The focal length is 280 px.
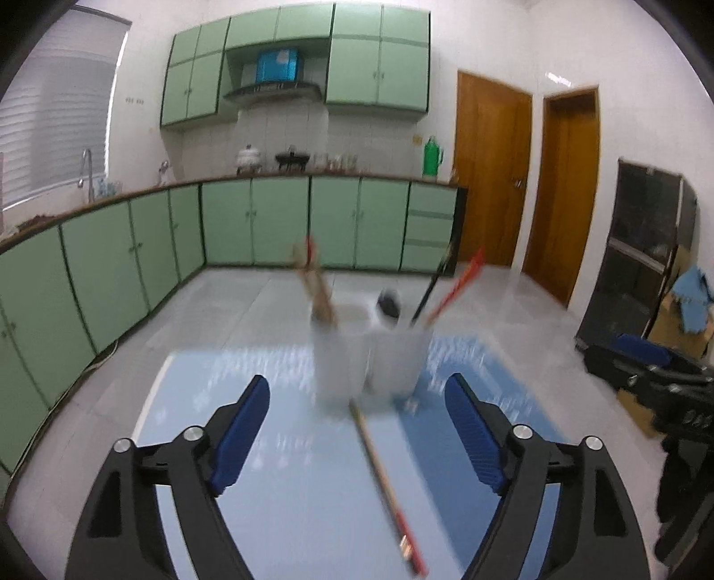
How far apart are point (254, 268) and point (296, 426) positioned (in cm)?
205.9

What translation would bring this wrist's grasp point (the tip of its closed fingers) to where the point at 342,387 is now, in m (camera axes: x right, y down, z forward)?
(-0.018, 0.072, 0.203)

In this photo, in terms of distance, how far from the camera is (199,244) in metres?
1.950

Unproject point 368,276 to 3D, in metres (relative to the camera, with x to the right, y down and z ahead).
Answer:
(0.088, -0.209, 2.119)

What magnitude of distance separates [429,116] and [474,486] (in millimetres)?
2675

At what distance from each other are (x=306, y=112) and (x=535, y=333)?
2557mm

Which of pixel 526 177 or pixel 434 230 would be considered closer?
pixel 434 230

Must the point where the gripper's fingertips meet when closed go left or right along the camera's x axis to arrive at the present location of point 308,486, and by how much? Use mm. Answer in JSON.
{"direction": "left", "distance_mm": 50}

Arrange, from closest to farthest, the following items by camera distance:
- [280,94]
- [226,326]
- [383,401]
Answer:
[383,401] → [226,326] → [280,94]

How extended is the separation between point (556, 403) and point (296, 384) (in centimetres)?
121.1

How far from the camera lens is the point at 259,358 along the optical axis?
41.0cm

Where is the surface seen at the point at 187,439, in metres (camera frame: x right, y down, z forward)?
(-0.052, 0.042, 0.064)

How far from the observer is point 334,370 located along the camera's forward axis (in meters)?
0.317

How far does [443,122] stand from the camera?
80.31 inches

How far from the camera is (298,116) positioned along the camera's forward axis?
2023 mm

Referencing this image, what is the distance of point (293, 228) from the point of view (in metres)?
1.991

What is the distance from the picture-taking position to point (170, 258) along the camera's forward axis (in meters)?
1.537

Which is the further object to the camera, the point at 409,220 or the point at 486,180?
the point at 486,180

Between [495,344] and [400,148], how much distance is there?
185.2 centimetres

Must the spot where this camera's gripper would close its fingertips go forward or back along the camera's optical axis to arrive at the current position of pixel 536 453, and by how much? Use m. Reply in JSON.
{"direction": "back", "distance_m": 0.072}

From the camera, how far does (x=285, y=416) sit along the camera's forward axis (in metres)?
0.315

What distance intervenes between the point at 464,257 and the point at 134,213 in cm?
283.3

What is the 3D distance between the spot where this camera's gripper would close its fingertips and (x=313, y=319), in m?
0.169

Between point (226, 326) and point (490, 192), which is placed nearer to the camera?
point (226, 326)

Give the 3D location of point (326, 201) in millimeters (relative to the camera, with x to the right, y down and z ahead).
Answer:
(-221, -745, 1899)

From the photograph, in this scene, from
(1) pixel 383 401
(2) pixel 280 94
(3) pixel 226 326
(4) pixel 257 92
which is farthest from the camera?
(2) pixel 280 94

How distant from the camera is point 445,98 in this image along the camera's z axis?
1.917m
